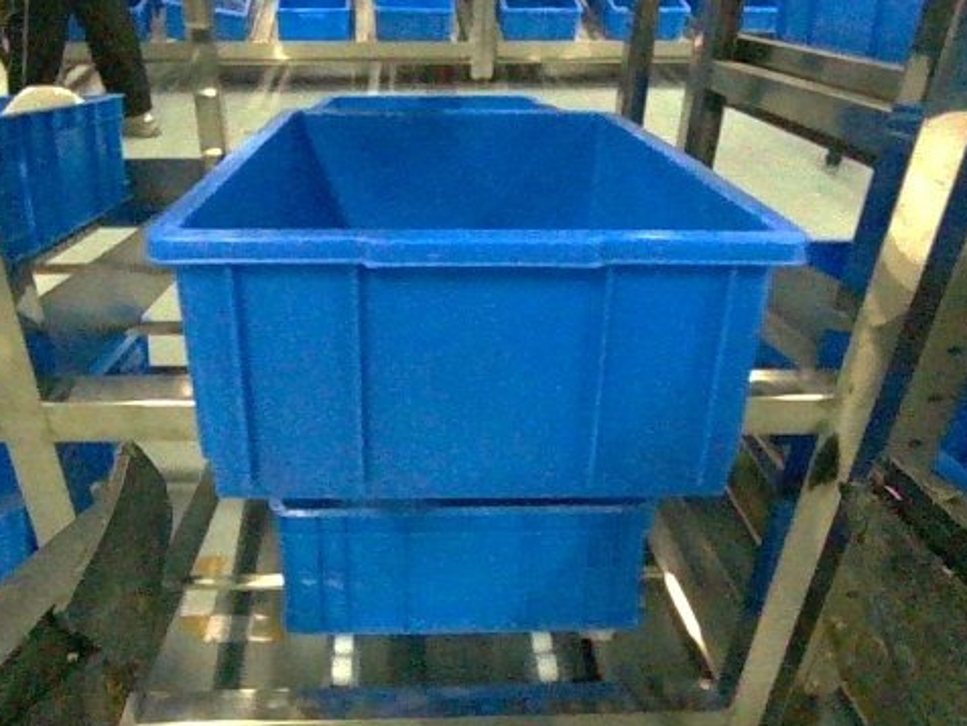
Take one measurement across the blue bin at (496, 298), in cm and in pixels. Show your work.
True span ~ 32.8 cm
Edge pixels: (181, 298), (766, 298)
Apparent span = 766 - 181 = 585 px
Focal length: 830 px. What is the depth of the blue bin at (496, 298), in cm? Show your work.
Distance = focal length * true span / apparent span = 830 * 32.8 / 585 = 46.5 cm
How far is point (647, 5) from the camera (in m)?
1.217
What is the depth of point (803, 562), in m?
0.773
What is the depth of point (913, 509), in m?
0.089
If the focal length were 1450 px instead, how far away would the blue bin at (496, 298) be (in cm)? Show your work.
Distance = focal length * true span / apparent span = 1450 * 32.8 / 585 = 81.3 cm
